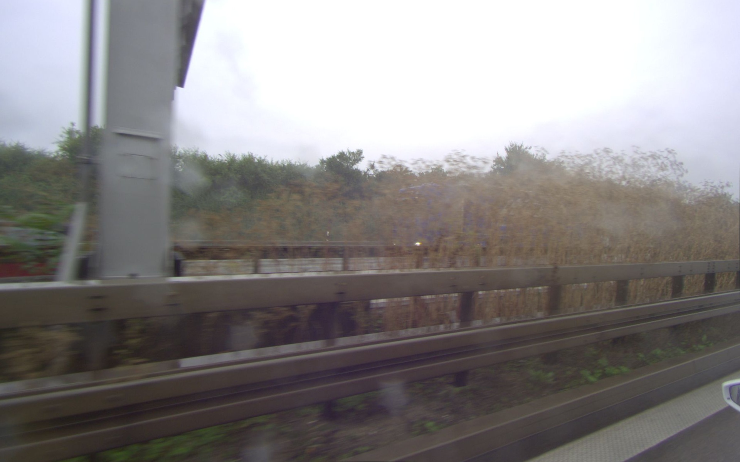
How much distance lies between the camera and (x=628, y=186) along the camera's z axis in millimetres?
5727

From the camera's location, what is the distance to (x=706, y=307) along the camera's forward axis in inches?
198

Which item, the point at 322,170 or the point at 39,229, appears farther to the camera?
the point at 322,170

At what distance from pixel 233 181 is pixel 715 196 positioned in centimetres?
2599

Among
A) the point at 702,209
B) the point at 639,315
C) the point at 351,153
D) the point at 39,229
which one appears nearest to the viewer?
the point at 39,229

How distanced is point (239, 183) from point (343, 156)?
338 inches

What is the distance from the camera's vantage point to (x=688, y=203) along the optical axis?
6080 mm

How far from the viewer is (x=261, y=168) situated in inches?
1107

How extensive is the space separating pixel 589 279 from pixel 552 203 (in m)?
0.92

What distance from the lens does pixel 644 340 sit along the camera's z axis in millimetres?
4642

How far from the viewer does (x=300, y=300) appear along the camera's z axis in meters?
2.40

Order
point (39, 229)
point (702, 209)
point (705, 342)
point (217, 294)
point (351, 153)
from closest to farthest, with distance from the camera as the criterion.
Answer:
point (217, 294), point (39, 229), point (705, 342), point (702, 209), point (351, 153)

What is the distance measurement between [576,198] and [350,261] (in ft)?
9.44

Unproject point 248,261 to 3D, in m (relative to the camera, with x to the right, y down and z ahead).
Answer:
(-1.52, 0.32, 4.62)

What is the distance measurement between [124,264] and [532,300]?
172 inches

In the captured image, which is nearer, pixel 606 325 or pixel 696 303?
pixel 606 325

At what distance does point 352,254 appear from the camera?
200 inches

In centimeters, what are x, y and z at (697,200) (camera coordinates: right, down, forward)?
(494, -49, 578)

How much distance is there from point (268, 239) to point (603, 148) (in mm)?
4904

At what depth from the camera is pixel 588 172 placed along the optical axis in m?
5.28

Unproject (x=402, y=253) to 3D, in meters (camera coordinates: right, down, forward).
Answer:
(0.39, 0.25, 4.96)

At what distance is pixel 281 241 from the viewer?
16.4 ft

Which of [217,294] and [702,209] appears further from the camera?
[702,209]
